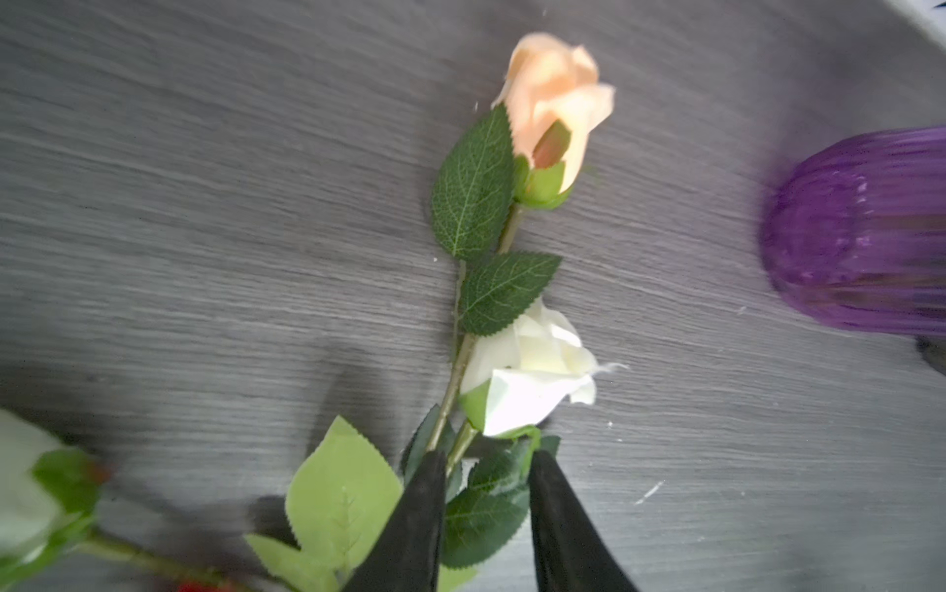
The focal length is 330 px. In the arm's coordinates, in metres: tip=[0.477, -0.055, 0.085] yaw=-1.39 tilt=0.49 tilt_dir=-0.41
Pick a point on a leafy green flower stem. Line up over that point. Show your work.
Leafy green flower stem: pixel (103, 545)
Spot straight below the gripper: (449, 404)
Offset right in the picture ≈ -0.120 m
Offset up in the picture ≈ -0.035 m
Picture right, in the arm's axes = (cos(yaw), sin(yaw)) = (cos(-1.39), sin(-1.39)) = (0.180, -0.984)
Picture up, in the arm's axes = (-sin(yaw), cos(yaw)) = (0.984, 0.180)
Move = offset right * picture right + offset up * picture up = -0.120 * (0.180, -0.984) + (-0.035) * (0.984, 0.180) = (-0.056, 0.112) m
Target = tip + move = (0.477, -0.055) + (-0.056, 0.112) = (0.421, 0.057) m
Distance to move = sqrt((-0.056)^2 + 0.112^2) = 0.125 m
Lined up before moving (within 0.02 m)? 0.125 >= 0.02, so no
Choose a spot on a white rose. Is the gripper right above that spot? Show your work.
White rose: pixel (530, 364)
Spot straight below the gripper: (449, 404)
Offset right in the picture ≈ 0.026 m
Offset up in the picture ≈ 0.021 m
Picture right, in the arm's axes = (cos(yaw), sin(yaw)) = (cos(-1.39), sin(-1.39)) = (0.180, -0.984)
Picture up, in the arm's axes = (-sin(yaw), cos(yaw)) = (0.984, 0.180)
Move = offset right * picture right + offset up * picture up = 0.026 * (0.180, -0.984) + 0.021 * (0.984, 0.180) = (0.025, -0.022) m
Target = tip + move = (0.477, -0.055) + (0.025, -0.022) = (0.502, -0.077) m
Distance to move = sqrt(0.025^2 + (-0.022)^2) = 0.033 m
Lined up (within 0.02 m)? 0.033 >= 0.02, so no
